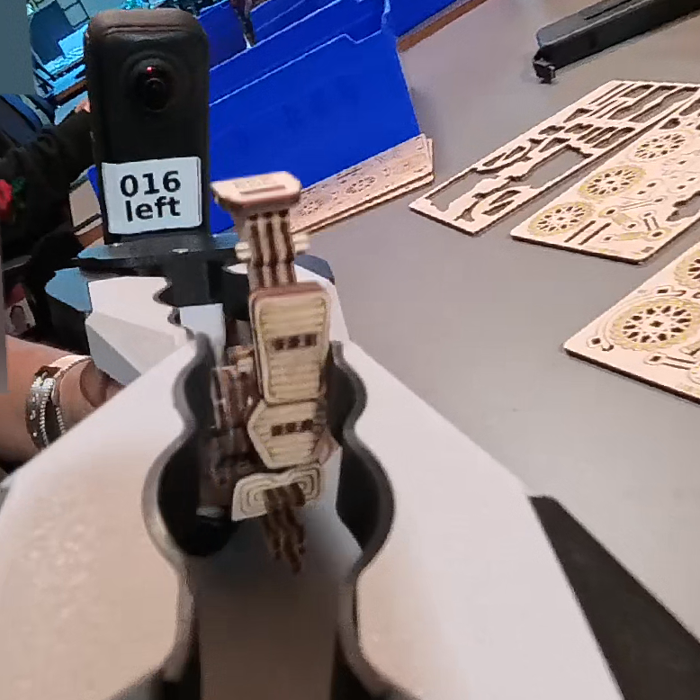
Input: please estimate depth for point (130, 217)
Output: I'd say 0.291 metres.
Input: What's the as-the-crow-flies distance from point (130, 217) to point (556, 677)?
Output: Somewhere around 0.262 metres.
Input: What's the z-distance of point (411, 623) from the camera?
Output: 0.074 metres from the camera.
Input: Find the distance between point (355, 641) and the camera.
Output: It's 0.073 metres away.
